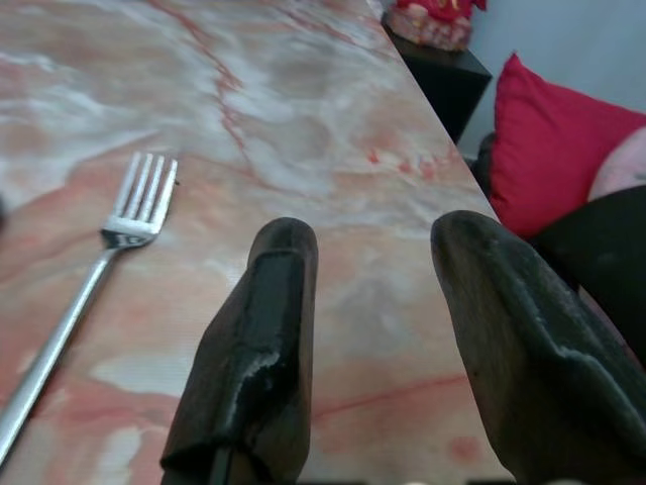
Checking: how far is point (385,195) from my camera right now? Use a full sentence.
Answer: In this image, the depth of point (385,195) is roughly 25.9 cm.
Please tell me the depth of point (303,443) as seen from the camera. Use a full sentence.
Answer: The z-distance from the camera to point (303,443) is 7.6 cm.
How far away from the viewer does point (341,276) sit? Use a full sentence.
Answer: In this image, the depth of point (341,276) is roughly 19.7 cm.
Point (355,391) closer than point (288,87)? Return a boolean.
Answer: true
